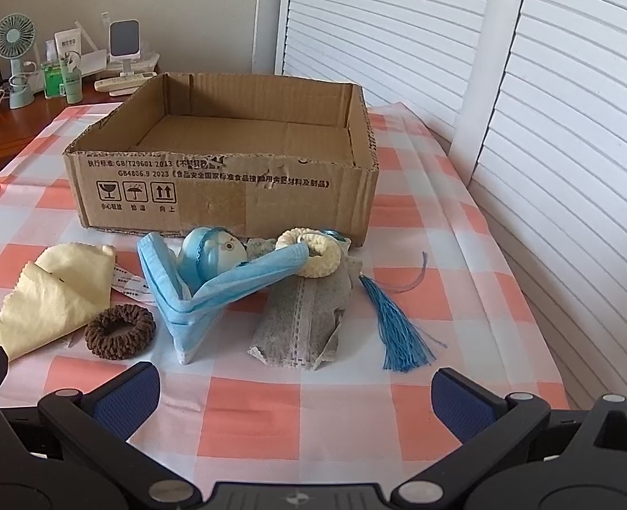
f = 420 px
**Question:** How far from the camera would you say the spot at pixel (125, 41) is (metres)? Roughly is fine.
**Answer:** about 0.73 m

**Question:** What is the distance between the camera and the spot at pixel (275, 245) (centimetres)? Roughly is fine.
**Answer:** about 32 cm

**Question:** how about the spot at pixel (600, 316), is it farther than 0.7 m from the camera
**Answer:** no

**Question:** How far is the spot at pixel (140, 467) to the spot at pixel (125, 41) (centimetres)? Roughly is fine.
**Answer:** about 90 cm

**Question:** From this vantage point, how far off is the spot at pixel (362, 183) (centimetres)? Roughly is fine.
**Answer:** about 31 cm

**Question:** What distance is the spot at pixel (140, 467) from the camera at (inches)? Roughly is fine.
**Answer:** about 2 in

